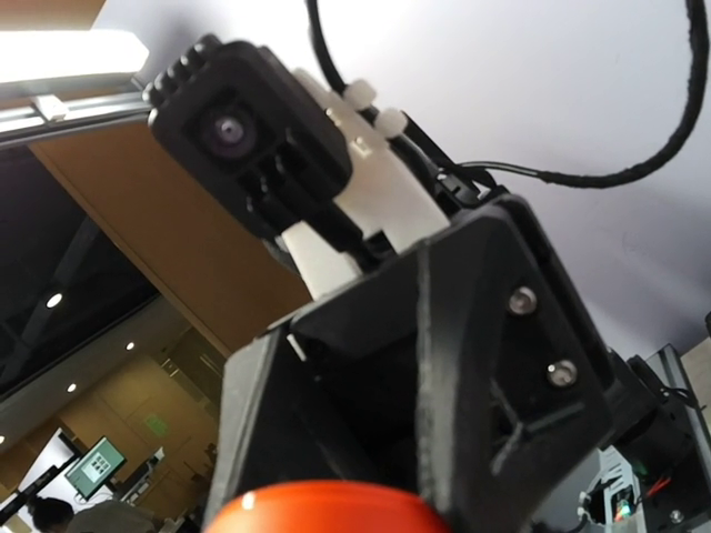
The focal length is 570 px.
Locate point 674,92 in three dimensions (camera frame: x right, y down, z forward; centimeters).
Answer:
(38.3, -20.5, 59.9)

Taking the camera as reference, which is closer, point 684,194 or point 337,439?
point 337,439

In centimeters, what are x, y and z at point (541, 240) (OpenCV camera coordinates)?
(5.2, -0.7, 15.1)

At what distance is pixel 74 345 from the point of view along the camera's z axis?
13.423 feet

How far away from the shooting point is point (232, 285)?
1.500 metres

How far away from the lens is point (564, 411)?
13.1 centimetres

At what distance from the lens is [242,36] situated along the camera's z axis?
0.699m

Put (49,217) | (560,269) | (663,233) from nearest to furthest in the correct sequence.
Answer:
(560,269) < (663,233) < (49,217)

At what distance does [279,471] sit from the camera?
0.127 metres

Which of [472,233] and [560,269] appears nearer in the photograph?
[472,233]

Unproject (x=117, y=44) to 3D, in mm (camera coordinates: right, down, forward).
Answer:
(-282, -268, 631)

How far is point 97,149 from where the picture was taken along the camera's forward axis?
1.400 meters

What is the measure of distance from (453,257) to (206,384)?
14.723 ft

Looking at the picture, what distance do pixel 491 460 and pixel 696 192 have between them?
0.673 meters

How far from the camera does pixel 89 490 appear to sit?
272.1cm

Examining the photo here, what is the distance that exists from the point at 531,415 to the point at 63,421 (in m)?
4.303

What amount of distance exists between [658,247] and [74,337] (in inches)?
170.90

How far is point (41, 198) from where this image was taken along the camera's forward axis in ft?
9.521

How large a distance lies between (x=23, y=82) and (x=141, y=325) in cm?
420.7

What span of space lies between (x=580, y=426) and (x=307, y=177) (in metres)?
0.093

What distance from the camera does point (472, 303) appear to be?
0.115 metres

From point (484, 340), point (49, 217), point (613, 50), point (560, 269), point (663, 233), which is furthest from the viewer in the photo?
point (49, 217)

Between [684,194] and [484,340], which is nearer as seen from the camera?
[484,340]
